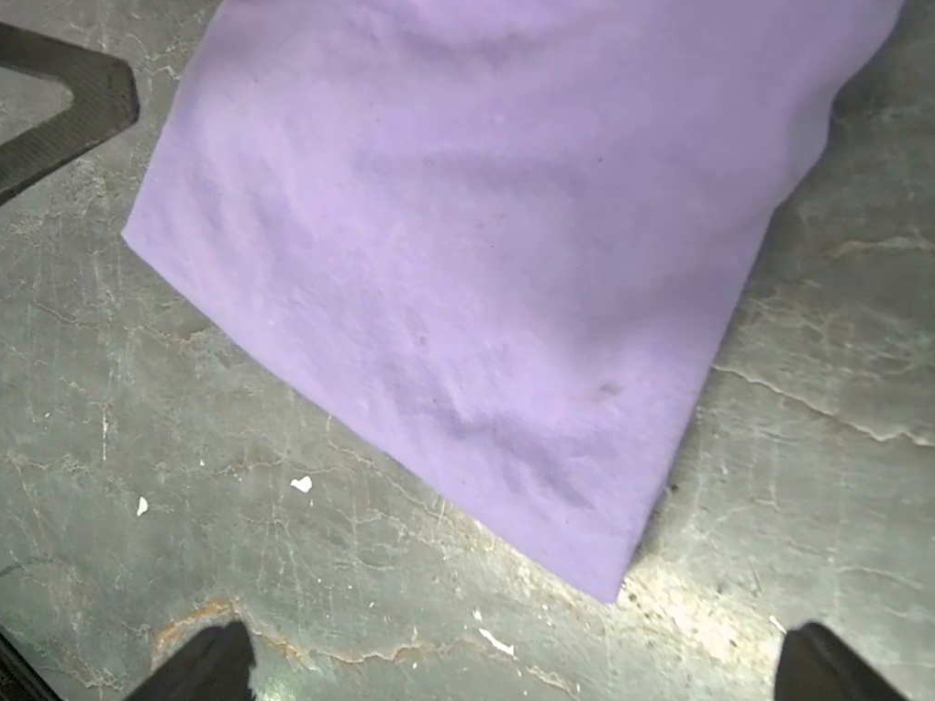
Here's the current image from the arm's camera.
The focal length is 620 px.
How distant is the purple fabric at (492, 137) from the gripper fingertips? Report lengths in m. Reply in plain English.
The gap between the jaw tips and the purple fabric at (492, 137) is about 0.113 meters.

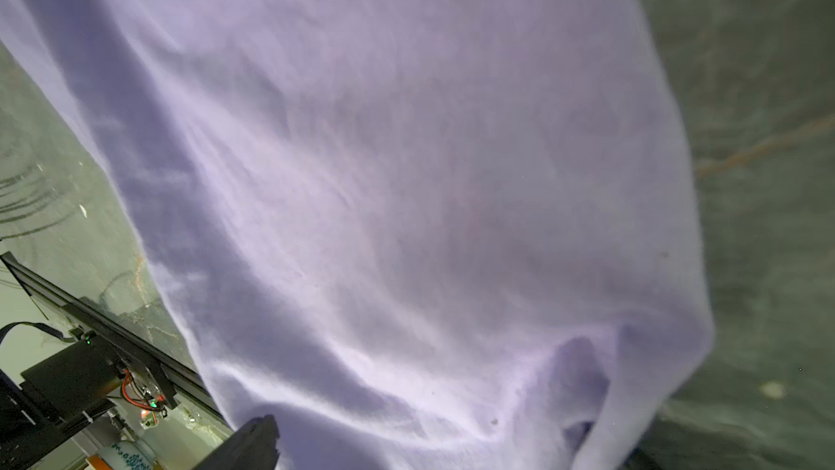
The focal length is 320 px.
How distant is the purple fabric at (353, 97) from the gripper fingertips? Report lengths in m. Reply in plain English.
The gap between the jaw tips and the purple fabric at (353, 97) is about 0.088 meters.

